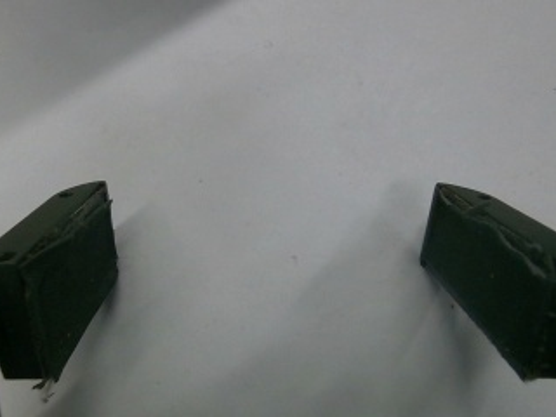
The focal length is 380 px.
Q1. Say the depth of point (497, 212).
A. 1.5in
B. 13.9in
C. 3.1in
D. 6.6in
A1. C

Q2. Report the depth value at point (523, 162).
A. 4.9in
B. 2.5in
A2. A

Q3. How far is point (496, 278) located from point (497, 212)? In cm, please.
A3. 1.3cm

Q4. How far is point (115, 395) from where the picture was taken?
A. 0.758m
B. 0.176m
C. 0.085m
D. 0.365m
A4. C

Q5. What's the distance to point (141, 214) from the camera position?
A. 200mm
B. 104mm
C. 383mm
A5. B

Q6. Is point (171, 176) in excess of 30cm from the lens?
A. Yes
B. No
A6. B

